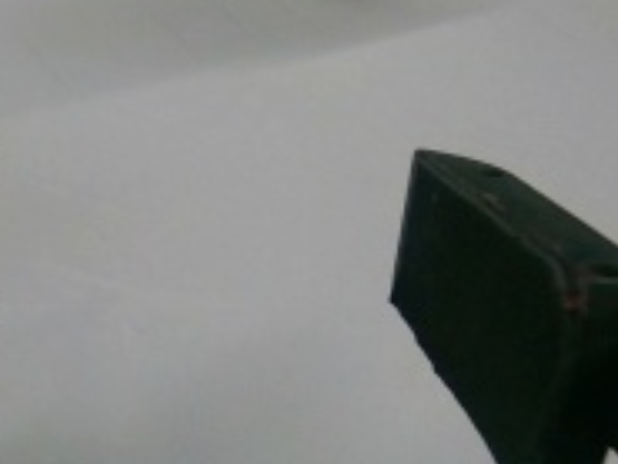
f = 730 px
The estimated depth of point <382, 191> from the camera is 26.7 centimeters.
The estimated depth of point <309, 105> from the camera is 29.1 centimeters.
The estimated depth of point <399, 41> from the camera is 34.2 centimeters.
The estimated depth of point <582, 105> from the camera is 34.2 centimeters.
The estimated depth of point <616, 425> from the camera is 8.6 centimeters.
